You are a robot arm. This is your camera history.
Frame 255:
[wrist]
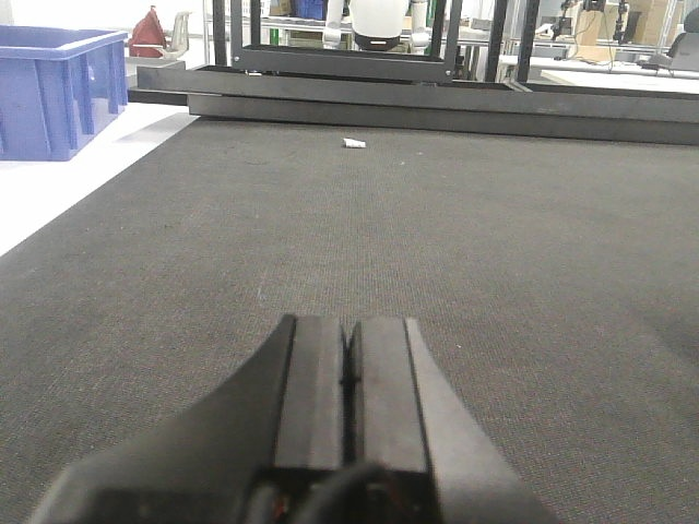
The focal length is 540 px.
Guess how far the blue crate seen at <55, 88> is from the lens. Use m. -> From the viewpoint of this photo, the blue crate seen at <55, 88> is 0.763 m away.
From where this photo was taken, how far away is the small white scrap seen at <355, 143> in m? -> In camera coordinates, the small white scrap seen at <355, 143> has a depth of 0.852 m.
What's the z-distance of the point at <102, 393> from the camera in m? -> The depth of the point at <102, 393> is 0.301 m.
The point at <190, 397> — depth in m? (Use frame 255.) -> The point at <190, 397> is at a depth of 0.302 m.
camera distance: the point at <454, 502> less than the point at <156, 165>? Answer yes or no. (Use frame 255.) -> yes
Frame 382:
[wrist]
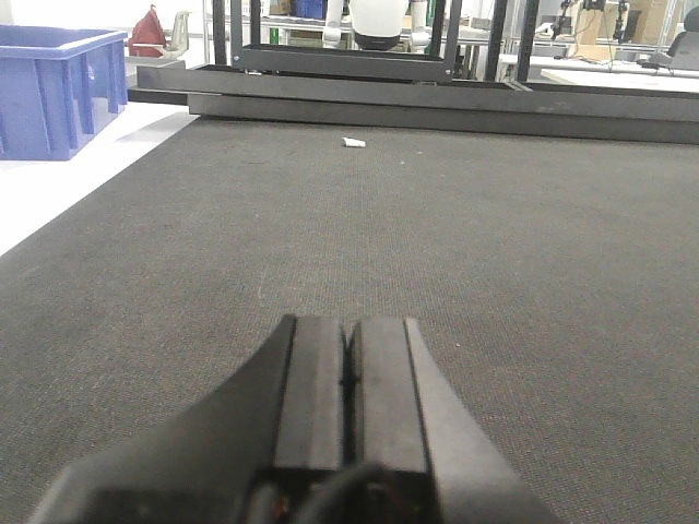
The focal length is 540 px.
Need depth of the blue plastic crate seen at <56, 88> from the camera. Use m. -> The estimated depth of the blue plastic crate seen at <56, 88> from the camera is 0.767 m.
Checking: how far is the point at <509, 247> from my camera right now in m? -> The point at <509, 247> is at a depth of 0.519 m.
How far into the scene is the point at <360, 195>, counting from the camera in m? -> The depth of the point at <360, 195> is 0.639 m.
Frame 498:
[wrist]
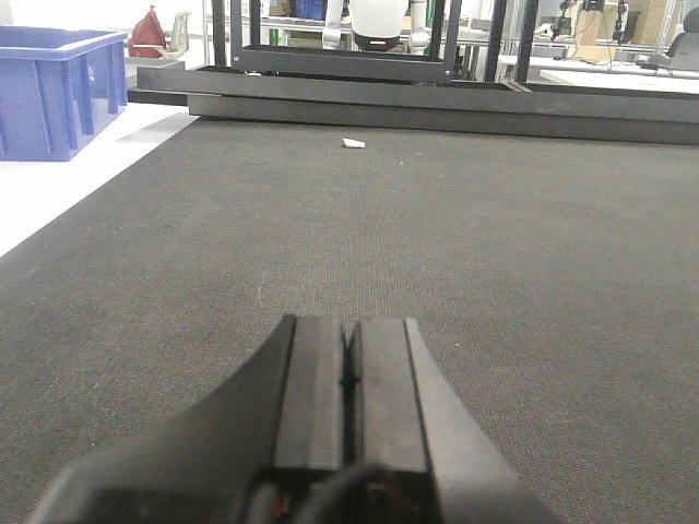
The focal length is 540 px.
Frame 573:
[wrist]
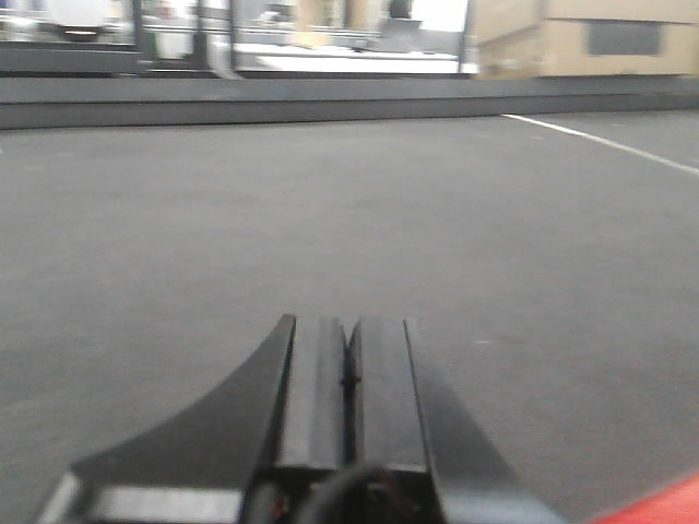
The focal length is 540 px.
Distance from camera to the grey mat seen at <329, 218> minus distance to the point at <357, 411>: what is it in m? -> The distance from the camera to the grey mat seen at <329, 218> minus the distance to the point at <357, 411> comes out to 0.491 m.
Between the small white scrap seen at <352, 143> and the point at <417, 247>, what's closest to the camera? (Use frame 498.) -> Of the point at <417, 247> and the small white scrap seen at <352, 143>, the one nearer the lens is the point at <417, 247>.
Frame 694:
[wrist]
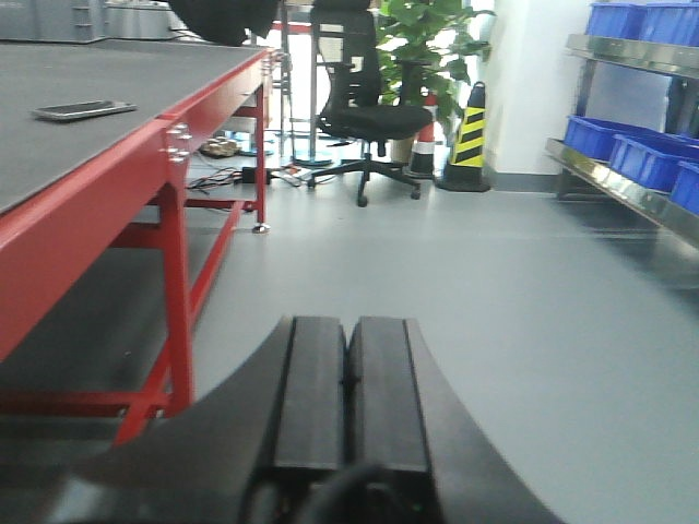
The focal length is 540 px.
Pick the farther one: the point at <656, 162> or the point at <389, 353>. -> Of the point at <656, 162> and the point at <389, 353>, the more remote from the camera is the point at <656, 162>.
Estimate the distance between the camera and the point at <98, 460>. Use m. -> Measured from the camera, the point at <98, 460> is 0.072 m away.
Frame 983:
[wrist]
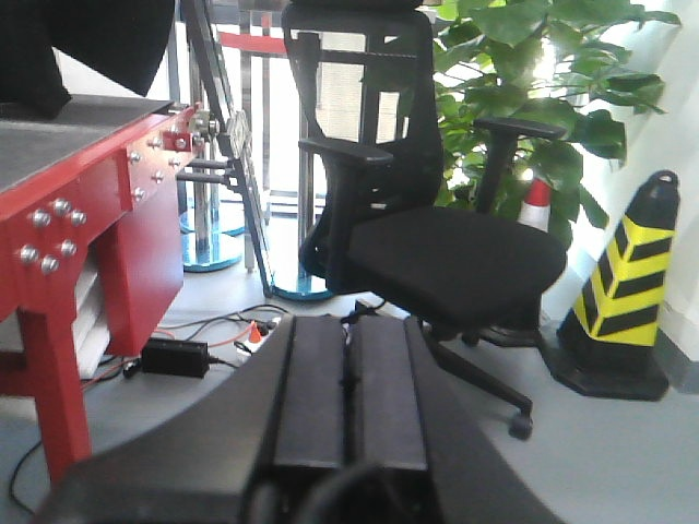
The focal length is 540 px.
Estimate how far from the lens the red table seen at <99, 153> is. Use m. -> Measured from the camera, the red table seen at <99, 153> is 0.695 m away.
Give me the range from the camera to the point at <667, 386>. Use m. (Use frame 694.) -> The camera sees the point at <667, 386> at a depth of 1.560 m.
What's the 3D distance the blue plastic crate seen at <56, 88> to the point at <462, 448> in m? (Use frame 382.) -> The blue plastic crate seen at <56, 88> and the point at <462, 448> are 0.843 m apart.
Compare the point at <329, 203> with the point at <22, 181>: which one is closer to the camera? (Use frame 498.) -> Checking the point at <329, 203> against the point at <22, 181>, the one with less depth is the point at <329, 203>.
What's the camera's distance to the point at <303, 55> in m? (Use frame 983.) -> The distance from the camera to the point at <303, 55> is 1.256 m.
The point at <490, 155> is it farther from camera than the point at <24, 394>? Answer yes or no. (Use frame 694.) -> yes
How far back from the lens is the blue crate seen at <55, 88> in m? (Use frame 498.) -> The estimated depth of the blue crate seen at <55, 88> from the camera is 0.767 m.
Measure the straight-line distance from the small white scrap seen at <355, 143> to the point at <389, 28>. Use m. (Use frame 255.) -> The straight-line distance between the small white scrap seen at <355, 143> and the point at <389, 28> is 1.897 m.
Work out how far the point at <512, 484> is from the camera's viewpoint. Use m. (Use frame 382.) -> From the lens, the point at <512, 484> is about 0.070 m away.
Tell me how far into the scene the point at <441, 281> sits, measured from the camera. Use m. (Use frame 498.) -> Looking through the camera, the point at <441, 281> is about 0.450 m away.
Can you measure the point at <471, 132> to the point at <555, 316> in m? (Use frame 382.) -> Between the point at <471, 132> and the point at <555, 316>, the distance is 0.618 m.
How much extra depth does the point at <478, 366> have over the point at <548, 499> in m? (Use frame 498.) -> The depth gap between the point at <548, 499> and the farther point at <478, 366> is 0.092 m.
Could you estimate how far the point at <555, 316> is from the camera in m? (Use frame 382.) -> The point at <555, 316> appears at a camera distance of 0.404 m.
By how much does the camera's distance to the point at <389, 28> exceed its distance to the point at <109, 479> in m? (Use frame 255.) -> The distance from the camera to the point at <389, 28> exceeds that to the point at <109, 479> by 2.484 m.
